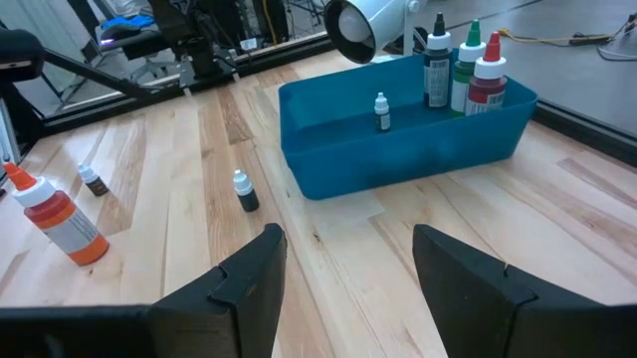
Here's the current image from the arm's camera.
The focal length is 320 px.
Prompt: Express the tiny bottle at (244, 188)'s location in a fingertip-centered frame whose axes match the camera (x forward, y right, z down). Units: cm.
Response: (22.8, -8.9, -1.1)

